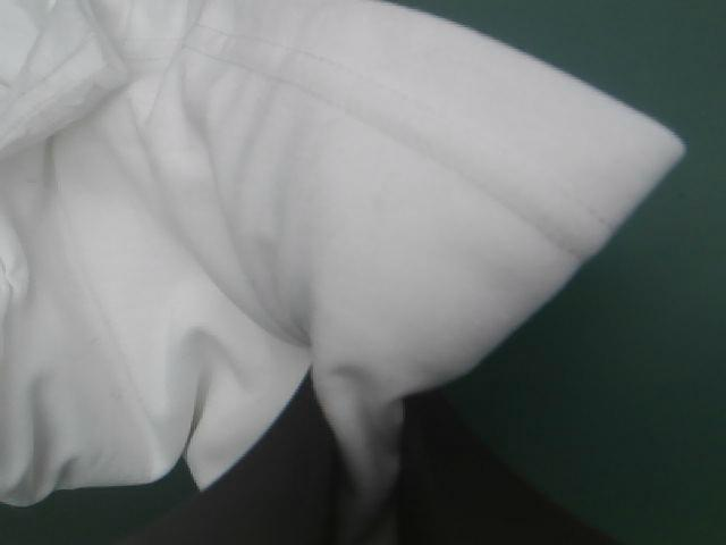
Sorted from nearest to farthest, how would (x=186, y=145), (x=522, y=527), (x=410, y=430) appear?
1. (x=522, y=527)
2. (x=410, y=430)
3. (x=186, y=145)

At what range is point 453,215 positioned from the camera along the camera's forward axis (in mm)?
102

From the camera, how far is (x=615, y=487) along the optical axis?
0.19 meters

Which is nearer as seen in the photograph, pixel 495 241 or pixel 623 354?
pixel 495 241

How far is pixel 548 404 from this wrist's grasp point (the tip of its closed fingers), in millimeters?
97

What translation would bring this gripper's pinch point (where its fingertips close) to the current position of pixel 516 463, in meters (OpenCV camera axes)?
(0.052, 0.044, 0.074)

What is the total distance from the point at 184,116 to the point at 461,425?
10.4 centimetres

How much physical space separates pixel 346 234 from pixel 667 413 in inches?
5.49

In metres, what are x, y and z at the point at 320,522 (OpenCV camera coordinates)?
(-0.005, 0.031, 0.063)

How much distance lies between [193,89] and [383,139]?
61 mm

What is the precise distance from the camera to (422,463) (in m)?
0.08

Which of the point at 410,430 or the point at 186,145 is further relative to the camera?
the point at 186,145

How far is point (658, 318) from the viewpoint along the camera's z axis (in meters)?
0.18

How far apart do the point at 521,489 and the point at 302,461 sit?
2.9 cm

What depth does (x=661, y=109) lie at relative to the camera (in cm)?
17.5

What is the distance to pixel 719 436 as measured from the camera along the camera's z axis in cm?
18.1

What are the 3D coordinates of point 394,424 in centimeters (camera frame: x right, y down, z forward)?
(0.6, 3.1, 9.8)

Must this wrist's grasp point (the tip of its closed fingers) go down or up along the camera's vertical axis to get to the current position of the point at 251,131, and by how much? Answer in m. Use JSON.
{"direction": "up", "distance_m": 0.059}

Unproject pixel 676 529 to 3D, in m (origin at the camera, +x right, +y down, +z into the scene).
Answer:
(0.104, 0.094, 0.187)

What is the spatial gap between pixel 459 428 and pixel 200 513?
1.62 inches

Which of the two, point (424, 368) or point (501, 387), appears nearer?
point (424, 368)

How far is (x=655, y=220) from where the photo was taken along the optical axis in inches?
7.06

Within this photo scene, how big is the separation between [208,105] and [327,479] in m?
0.10

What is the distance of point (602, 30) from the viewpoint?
17.7 centimetres

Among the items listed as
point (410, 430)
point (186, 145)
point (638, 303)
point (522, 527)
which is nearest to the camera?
point (522, 527)

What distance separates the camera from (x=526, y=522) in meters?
0.06

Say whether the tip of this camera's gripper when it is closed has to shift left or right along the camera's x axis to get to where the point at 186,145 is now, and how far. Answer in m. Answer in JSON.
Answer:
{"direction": "left", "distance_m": 0.047}
